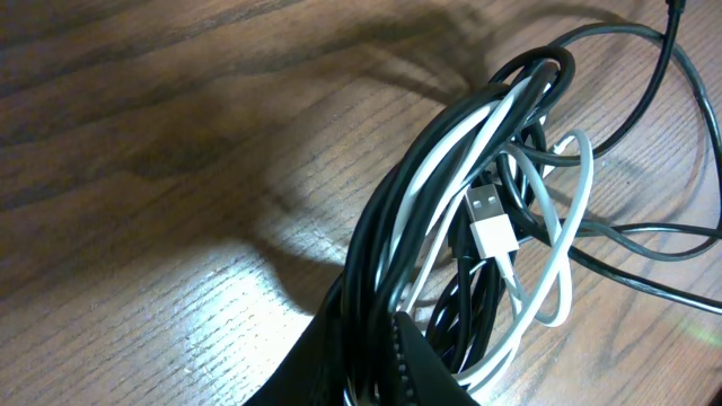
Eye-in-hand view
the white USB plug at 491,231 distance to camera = 12.7 cm
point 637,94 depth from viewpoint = 20.1 cm
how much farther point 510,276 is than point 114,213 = 2.4 cm
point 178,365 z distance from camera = 12.0 cm
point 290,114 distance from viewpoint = 12.3 cm
